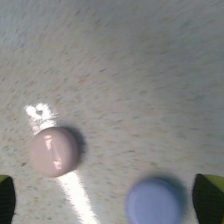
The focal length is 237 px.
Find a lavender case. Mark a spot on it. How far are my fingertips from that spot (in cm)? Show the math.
Where the fingertips would meet: pixel (103, 186), depth ≈ 9.3 cm
Lavender case: pixel (155, 207), depth ≈ 19.6 cm
Forward = object depth − fingertip depth = 19.6 − 9.3 = 10.3 cm
Right of the fingertips ≈ 4.4 cm
Down from the fingertips ≈ 5.6 cm
Total distance = √(forward² + right² + down²) = √(10.3² + 4.4² + 5.6²) = 12.5 cm
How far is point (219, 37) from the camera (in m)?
0.218
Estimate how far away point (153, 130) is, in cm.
22.3
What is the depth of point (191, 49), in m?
0.223
